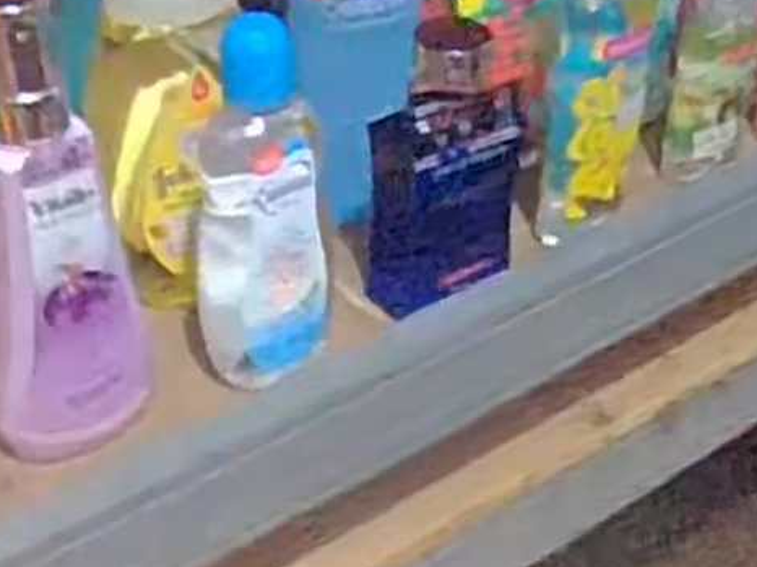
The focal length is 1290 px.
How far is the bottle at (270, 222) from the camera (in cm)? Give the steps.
Edge pixels: (253, 10), (265, 387)
True size ≈ 12.2 cm
Apparent size = sqrt((265 - 253)^2 + (387 - 10)^2) = 377 px
Depth = focal length * true size / apparent size = 1290 * 12.2 / 377 = 41.7 cm
